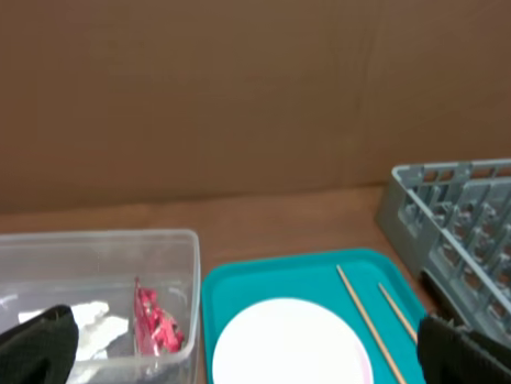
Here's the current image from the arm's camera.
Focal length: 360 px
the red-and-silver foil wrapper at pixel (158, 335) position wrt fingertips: Left 4 inches / down 10 inches / forward 10 inches
